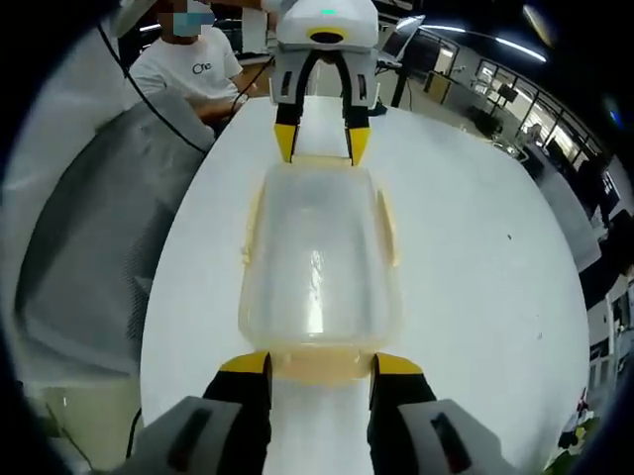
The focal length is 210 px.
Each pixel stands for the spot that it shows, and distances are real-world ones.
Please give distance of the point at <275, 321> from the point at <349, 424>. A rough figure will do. 13 centimeters
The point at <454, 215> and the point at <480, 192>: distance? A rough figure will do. 16 centimeters
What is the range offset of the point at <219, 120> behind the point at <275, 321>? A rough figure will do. 41 centimeters
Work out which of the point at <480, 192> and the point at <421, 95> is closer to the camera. the point at <480, 192>
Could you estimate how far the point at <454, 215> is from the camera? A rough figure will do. 29 centimeters
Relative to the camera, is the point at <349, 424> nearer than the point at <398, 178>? yes
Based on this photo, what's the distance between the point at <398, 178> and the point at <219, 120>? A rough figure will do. 67 centimeters
